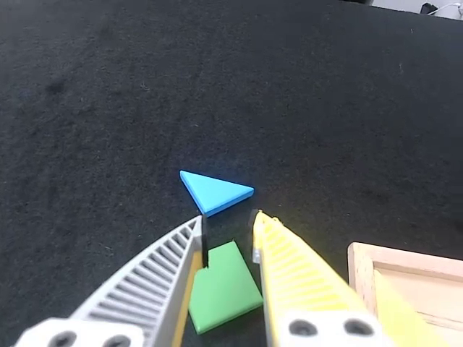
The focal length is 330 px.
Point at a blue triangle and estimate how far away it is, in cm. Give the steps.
Position in the image: (214, 195)
Edge pixels: (208, 216), (217, 179)
Apparent size = sqrt((217 - 208)^2 + (216 - 179)^2) = 38 px
True size: about 2.1 cm
Depth = focal length * true size / apparent size = 330 * 2.1 / 38 = 18.2 cm
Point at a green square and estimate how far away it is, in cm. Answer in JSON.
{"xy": [226, 293], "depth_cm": 14.2}
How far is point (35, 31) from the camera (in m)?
0.253
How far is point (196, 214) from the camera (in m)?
0.172
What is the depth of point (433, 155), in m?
0.205
